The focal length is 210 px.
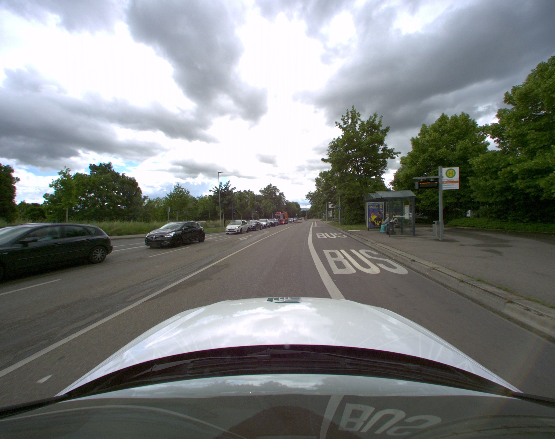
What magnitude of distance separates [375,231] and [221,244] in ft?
35.9

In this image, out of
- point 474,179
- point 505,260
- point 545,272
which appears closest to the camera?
point 545,272

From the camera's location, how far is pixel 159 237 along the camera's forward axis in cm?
1077

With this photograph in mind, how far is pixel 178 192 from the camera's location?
2999 centimetres

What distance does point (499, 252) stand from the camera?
6658 millimetres

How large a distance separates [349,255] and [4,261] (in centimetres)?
983

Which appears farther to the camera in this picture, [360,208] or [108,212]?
[108,212]

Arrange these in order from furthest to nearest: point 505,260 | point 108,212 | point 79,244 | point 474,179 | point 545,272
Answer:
point 108,212
point 474,179
point 79,244
point 505,260
point 545,272

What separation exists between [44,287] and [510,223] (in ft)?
77.5

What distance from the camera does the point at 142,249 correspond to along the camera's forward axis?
10336 millimetres

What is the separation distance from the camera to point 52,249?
604 centimetres

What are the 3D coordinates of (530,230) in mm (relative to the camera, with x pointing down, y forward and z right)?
(775, 13251, 15862)

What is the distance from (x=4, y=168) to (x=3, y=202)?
3.57 meters

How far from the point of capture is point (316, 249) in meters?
9.41

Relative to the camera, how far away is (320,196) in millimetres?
71532

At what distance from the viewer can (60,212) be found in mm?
24244

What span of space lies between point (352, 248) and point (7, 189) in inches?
1197

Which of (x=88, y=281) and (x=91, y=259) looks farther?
(x=91, y=259)

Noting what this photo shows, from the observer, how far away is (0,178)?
18.9 metres

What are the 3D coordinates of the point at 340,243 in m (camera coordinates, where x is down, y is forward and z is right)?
(1.33, 11.30, 3.24)

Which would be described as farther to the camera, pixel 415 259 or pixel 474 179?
pixel 474 179

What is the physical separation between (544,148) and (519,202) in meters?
3.37

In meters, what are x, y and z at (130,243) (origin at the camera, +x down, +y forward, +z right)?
(1.56, 13.02, -9.48)
